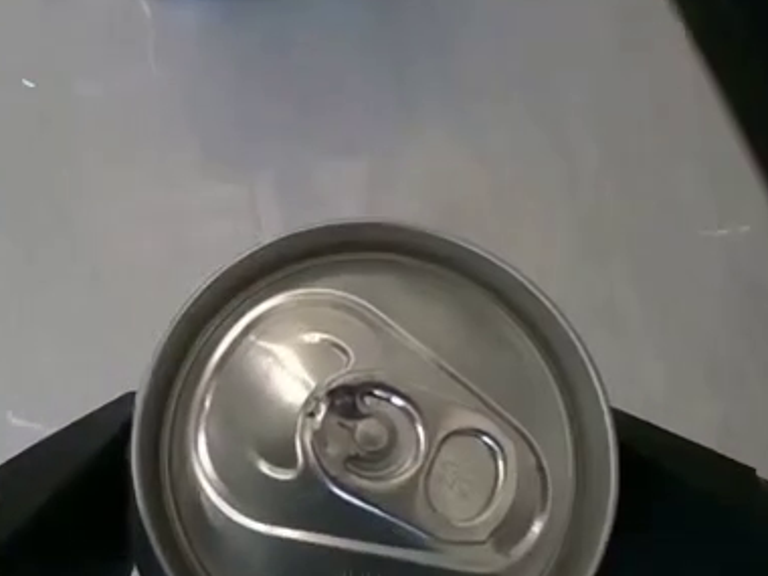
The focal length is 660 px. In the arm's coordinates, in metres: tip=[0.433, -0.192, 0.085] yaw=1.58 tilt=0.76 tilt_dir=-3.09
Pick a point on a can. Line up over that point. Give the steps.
Can: pixel (374, 437)
Going straight down, the gripper lands at: (362, 425)
Offset right in the image ≈ 0.000 m
Offset up in the image ≈ -0.008 m
Image right, in the arm's axes = (cos(yaw), sin(yaw)) = (cos(1.58), sin(1.58)) = (-0.009, 1.000)
Image up, in the arm's axes = (-sin(yaw), cos(yaw)) = (-1.000, -0.009)
Move = offset right · image right + offset up · image up = 0.000 · (-0.009, 1.000) + (-0.008) · (-1.000, -0.009) = (0.008, 0.000) m
Target = tip + move = (0.433, -0.192) + (0.008, 0.000) = (0.441, -0.192) m
Distance to move = √(0.008² + 0.000²) = 0.008 m
Lined up before the move (within 0.02 m)? 0.008 < 0.02, so yes
